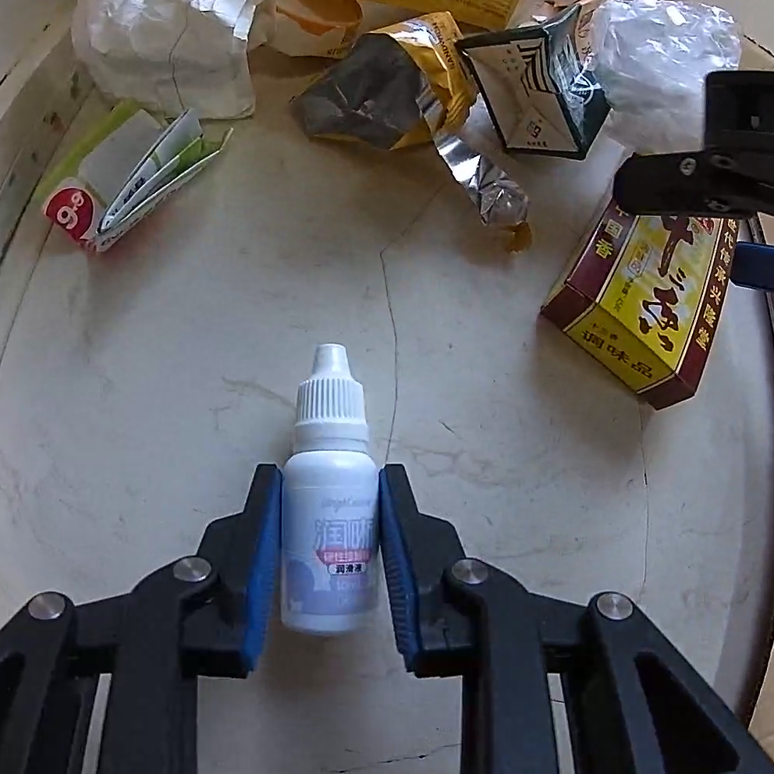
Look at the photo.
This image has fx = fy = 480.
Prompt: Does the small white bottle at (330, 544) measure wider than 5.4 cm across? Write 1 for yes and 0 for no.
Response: 0

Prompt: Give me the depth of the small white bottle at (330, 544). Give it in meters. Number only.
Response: 0.102

